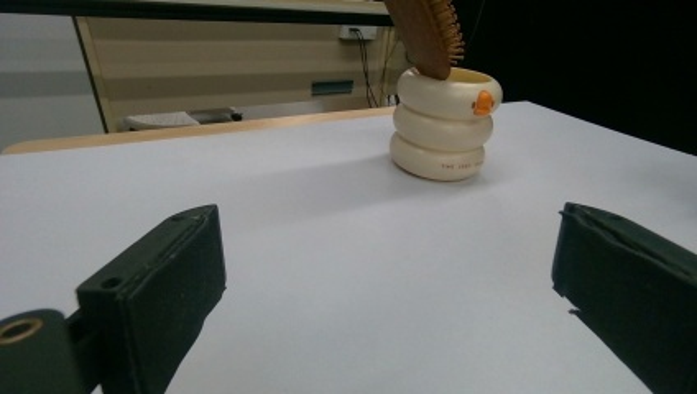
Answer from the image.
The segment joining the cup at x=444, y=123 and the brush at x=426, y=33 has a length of 8 cm.
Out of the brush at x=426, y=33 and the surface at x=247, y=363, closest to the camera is the surface at x=247, y=363.
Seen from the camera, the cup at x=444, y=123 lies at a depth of 34 cm.
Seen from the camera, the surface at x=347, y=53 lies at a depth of 158 cm.
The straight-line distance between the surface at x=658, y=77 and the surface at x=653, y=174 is 94 cm.
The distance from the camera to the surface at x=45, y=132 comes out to 116 cm.
